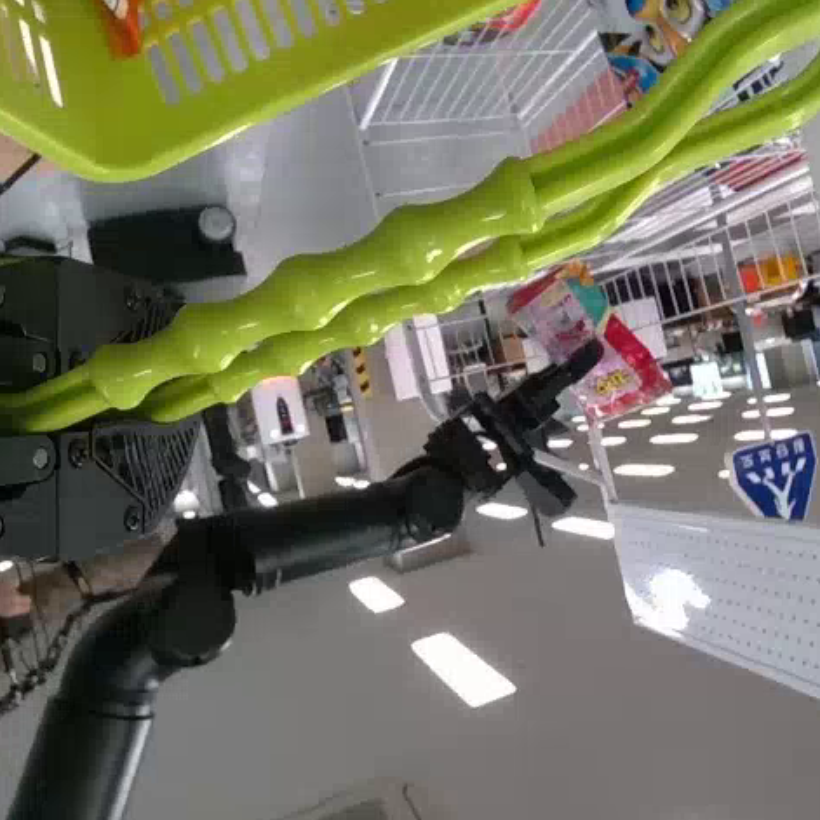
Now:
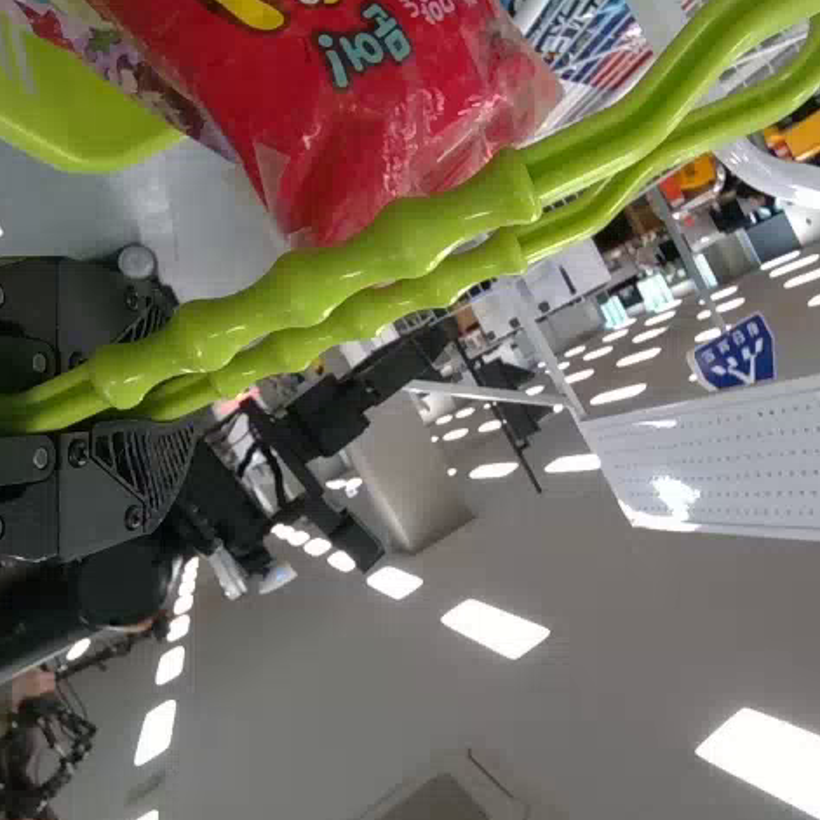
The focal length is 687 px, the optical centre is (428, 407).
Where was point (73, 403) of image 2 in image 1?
on the gripper
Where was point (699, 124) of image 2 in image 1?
moved
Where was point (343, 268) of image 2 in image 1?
moved
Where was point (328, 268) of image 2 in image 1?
moved
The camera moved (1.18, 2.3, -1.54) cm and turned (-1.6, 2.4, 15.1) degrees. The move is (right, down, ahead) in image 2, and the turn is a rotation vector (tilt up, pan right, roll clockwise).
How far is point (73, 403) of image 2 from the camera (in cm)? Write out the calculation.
Same point in image 1: it moves with the camera, so can't triangulate
Estimated depth ≈ 14.1 cm
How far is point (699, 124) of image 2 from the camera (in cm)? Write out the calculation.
Same point in image 1: it moved, so can't triangulate
Estimated depth ≈ 12.7 cm
